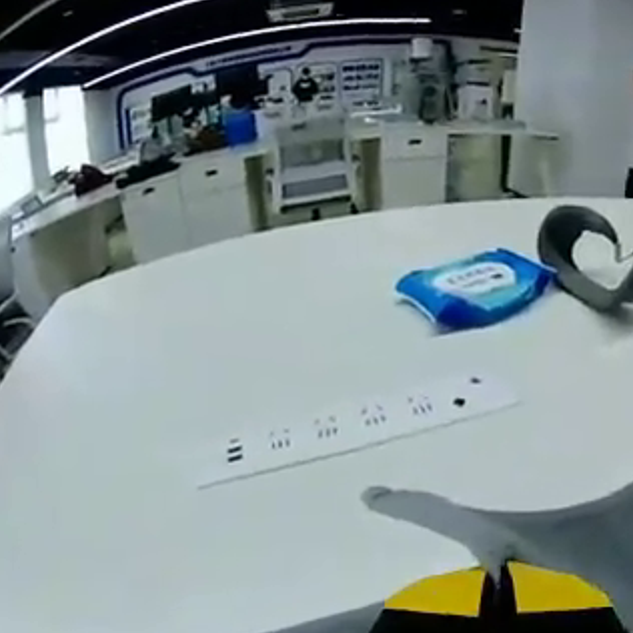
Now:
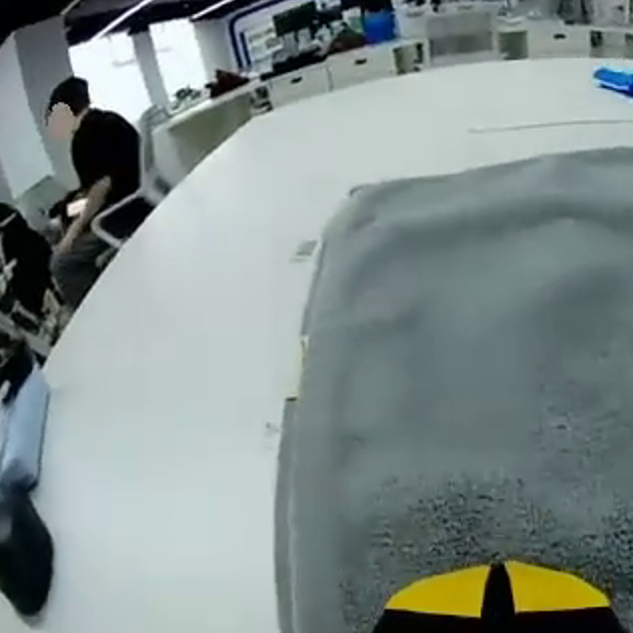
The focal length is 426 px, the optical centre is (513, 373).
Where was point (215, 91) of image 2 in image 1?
[80, 188]
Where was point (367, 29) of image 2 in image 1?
[228, 127]
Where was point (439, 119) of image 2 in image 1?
[185, 425]
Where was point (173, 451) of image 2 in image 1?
out of view
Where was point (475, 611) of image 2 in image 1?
on the gripper
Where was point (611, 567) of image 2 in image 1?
out of view
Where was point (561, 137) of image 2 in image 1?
[311, 518]
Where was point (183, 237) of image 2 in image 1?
out of view
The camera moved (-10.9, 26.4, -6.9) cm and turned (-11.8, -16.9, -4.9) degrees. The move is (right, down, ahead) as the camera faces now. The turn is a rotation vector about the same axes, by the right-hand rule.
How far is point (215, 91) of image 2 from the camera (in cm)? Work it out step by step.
Match in image 1: (80, 188)
Lens distortion: too large to triangulate
Estimated depth ≈ 218.5 cm
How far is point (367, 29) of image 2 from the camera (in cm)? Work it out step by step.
Match in image 1: (228, 127)
Lens distortion: too large to triangulate
Estimated depth ≈ 235.2 cm
